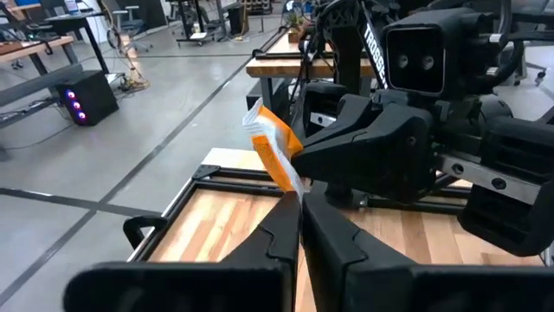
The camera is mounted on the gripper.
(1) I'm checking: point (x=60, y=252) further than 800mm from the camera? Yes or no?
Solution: Yes
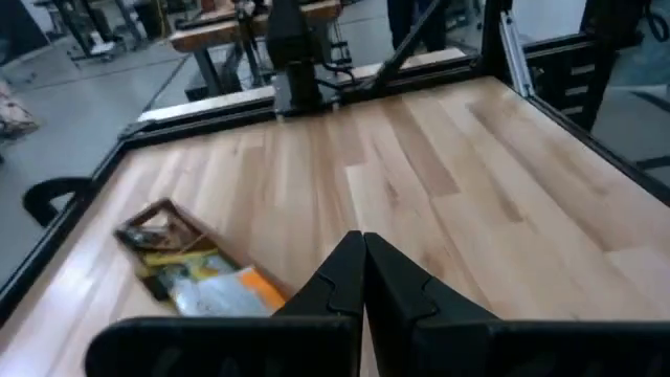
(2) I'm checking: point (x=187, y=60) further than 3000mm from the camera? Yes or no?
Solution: Yes
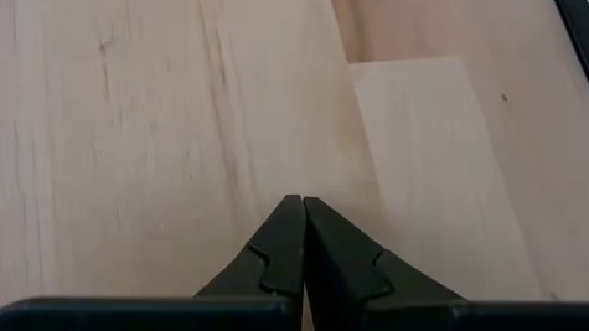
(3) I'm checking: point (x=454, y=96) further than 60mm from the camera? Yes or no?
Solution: Yes
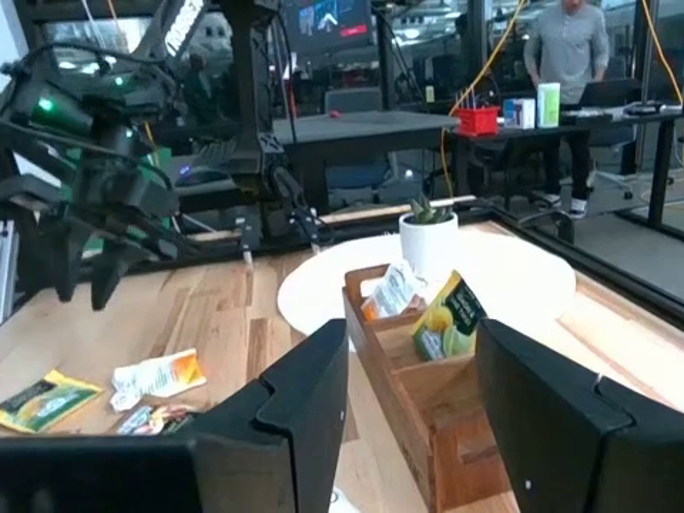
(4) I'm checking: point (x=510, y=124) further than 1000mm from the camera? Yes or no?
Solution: Yes
